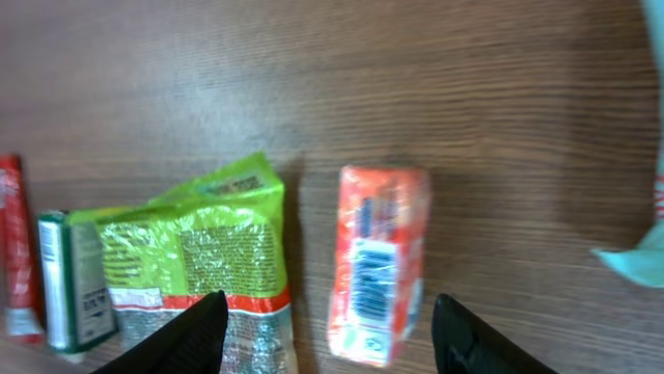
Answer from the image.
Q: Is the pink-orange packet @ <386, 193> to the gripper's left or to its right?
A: Going by the photo, right.
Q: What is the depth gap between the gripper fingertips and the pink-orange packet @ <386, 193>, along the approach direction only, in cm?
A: Roughly 3.4 cm.
